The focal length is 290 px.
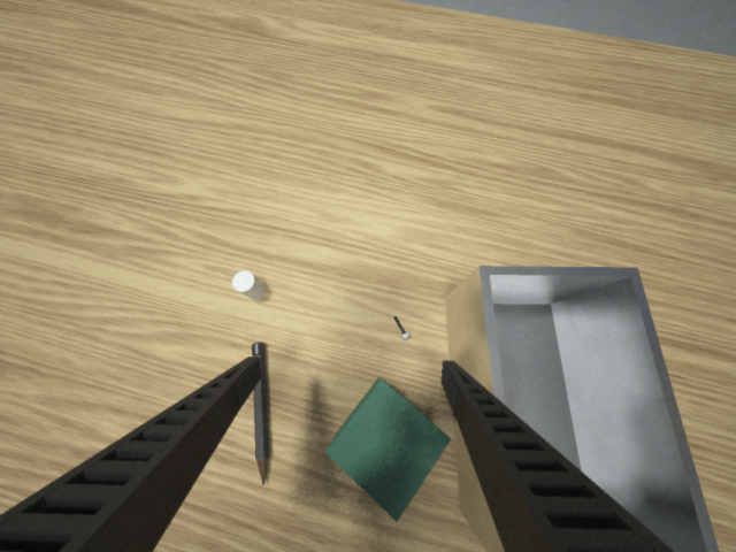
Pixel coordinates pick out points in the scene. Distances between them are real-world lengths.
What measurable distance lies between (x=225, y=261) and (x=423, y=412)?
0.197 m

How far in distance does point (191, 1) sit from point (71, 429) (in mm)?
455

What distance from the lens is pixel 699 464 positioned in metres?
0.198

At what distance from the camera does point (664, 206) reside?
0.848 ft

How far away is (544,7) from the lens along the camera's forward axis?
1.245m

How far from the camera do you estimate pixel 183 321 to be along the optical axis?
0.229 metres

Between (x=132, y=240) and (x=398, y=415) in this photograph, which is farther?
(x=132, y=240)

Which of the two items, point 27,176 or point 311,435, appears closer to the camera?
point 311,435

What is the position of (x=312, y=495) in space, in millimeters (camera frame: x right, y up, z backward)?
(-37, -146, -193)

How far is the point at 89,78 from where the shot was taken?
307 millimetres

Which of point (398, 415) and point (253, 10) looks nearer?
point (398, 415)

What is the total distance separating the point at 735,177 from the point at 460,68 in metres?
0.276

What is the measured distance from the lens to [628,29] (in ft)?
3.945

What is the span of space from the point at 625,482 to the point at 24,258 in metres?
0.460

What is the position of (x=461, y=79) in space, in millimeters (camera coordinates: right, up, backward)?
(98, 206, -305)

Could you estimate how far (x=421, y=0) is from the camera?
4.139 ft

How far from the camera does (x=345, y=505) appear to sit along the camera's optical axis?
0.628ft
